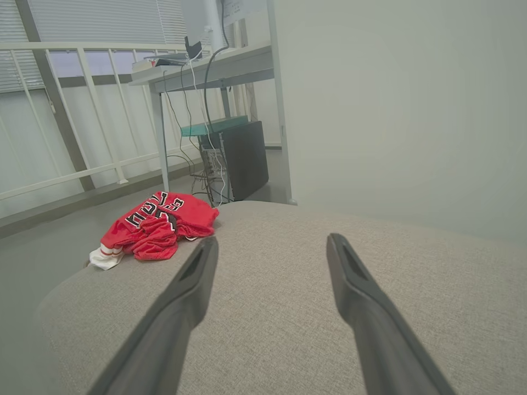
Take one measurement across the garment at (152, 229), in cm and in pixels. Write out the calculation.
Actual size ≈ 22.5 cm
Endpoints: (92, 263), (204, 202)
Size in the image = sqrt((204 - 92)^2 + (263 - 202)^2) = 128 px
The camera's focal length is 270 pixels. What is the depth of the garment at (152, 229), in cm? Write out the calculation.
Depth = focal length * actual size / size in the image = 270 * 22.5 / 128 = 47.5 cm
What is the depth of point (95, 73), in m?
2.00
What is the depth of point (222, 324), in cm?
29.6
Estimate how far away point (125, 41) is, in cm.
213.9
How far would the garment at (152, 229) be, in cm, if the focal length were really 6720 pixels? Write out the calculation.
Depth = focal length * actual size / size in the image = 6720 * 22.5 / 128 = 1181.2 cm
